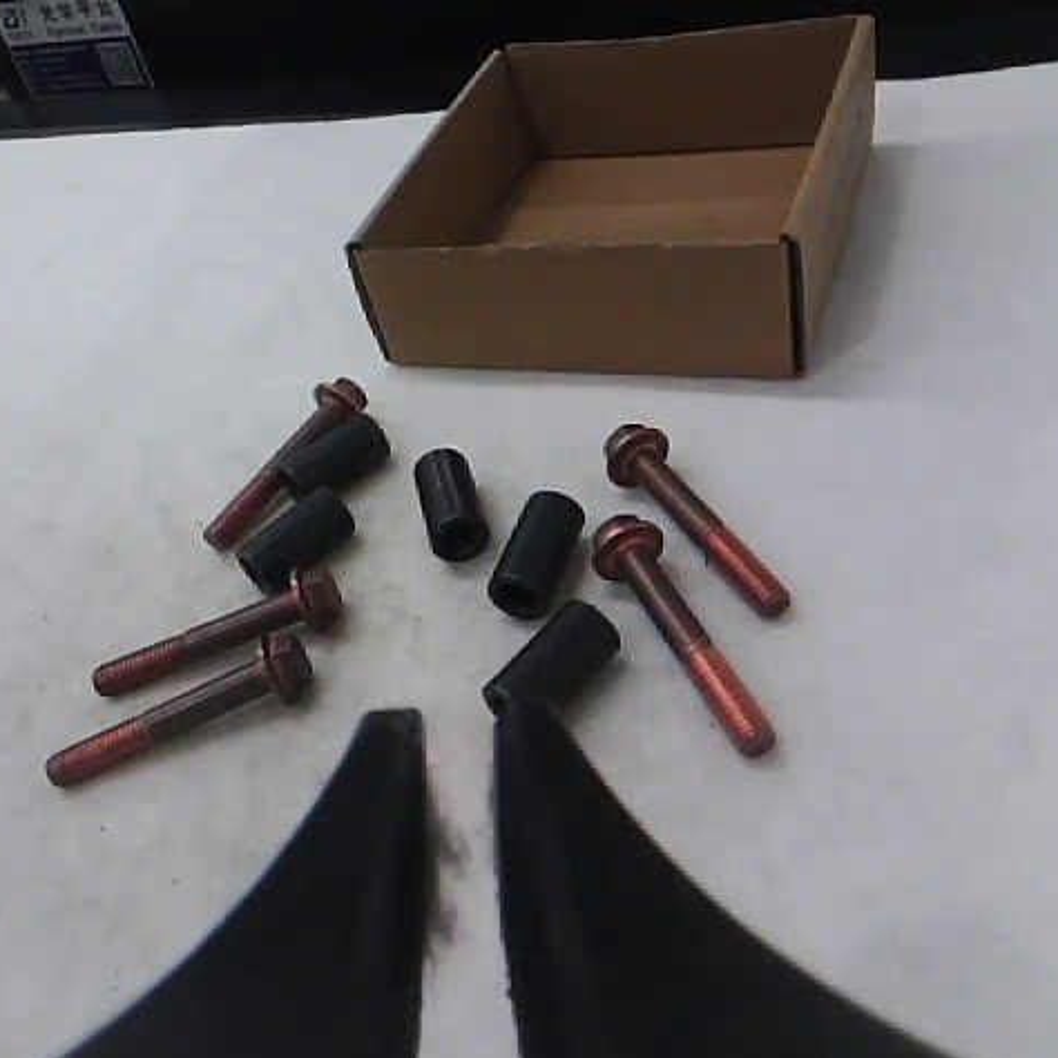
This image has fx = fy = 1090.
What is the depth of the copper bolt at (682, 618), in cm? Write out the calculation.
True span ≈ 7.0 cm
Opposite edges: (605, 522), (776, 737)
Apparent span = sqrt((776 - 605)^2 + (737 - 522)^2) = 275 px
Distance = focal length * true span / apparent span = 1090 * 7.0 / 275 = 27.7 cm
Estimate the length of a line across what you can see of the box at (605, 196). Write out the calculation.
True span ≈ 15.9 cm
Opposite edges: (382, 196), (853, 196)
Apparent span = 853 - 382 = 471 px
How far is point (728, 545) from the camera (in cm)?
28.2
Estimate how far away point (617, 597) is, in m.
0.291
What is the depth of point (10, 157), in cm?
63.2
